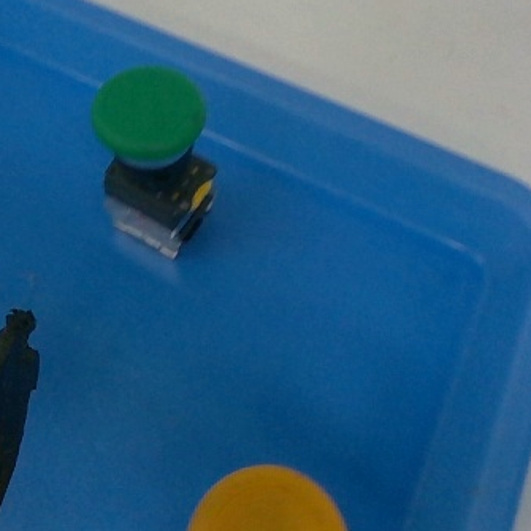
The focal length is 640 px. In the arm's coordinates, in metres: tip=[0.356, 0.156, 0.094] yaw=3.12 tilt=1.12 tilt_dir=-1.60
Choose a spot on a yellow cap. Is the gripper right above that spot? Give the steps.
Yellow cap: pixel (268, 523)
Going straight down, the gripper lands at: (252, 497)
Offset right in the picture ≈ 0.001 m
Offset up in the picture ≈ -0.017 m
Picture right, in the arm's axes = (cos(yaw), sin(yaw)) = (cos(3.12), sin(3.12)) = (-1.000, 0.022)
Picture up, in the arm's axes = (-sin(yaw), cos(yaw)) = (-0.022, -1.000)
Move = offset right · picture right + offset up · picture up = 0.001 · (-1.000, 0.022) + (-0.017) · (-0.022, -1.000) = (-0.001, 0.017) m
Target = tip + move = (0.356, 0.156) + (-0.001, 0.017) = (0.355, 0.173) m
Length of the move = √((-0.001)² + 0.017²) = 0.017 m
Lined up (within 0.02 m)? 0.017 < 0.02, so yes
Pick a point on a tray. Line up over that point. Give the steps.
Tray: pixel (354, 286)
Going straight down, the gripper lands at: (252, 497)
Offset right in the picture ≈ 0.042 m
Offset up in the picture ≈ 0.083 m
Picture right, in the arm's axes = (cos(yaw), sin(yaw)) = (cos(3.12), sin(3.12)) = (-1.000, 0.022)
Picture up, in the arm's axes = (-sin(yaw), cos(yaw)) = (-0.022, -1.000)
Move = offset right · picture right + offset up · picture up = 0.042 · (-1.000, 0.022) + 0.083 · (-0.022, -1.000) = (-0.044, -0.082) m
Target = tip + move = (0.356, 0.156) + (-0.044, -0.082) = (0.312, 0.074) m
Length of the move = √((-0.044)² + (-0.082)²) = 0.093 m
Lined up before the move (within 0.02 m)? 0.093 ≥ 0.02, so no
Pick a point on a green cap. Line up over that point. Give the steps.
Green cap: pixel (146, 111)
Going straight down, the gripper lands at: (252, 497)
Offset right in the picture ≈ -0.039 m
Offset up in the picture ≈ 0.107 m
Picture right, in the arm's axes = (cos(yaw), sin(yaw)) = (cos(3.12), sin(3.12)) = (-1.000, 0.022)
Picture up, in the arm's axes = (-sin(yaw), cos(yaw)) = (-0.022, -1.000)
Move = offset right · picture right + offset up · picture up = -0.039 · (-1.000, 0.022) + 0.107 · (-0.022, -1.000) = (0.037, -0.108) m
Target = tip + move = (0.356, 0.156) + (0.037, -0.108) = (0.393, 0.048) m
Length of the move = √(0.037² + (-0.108)²) = 0.114 m
Lined up before the move (within 0.02 m)? 0.114 ≥ 0.02, so no
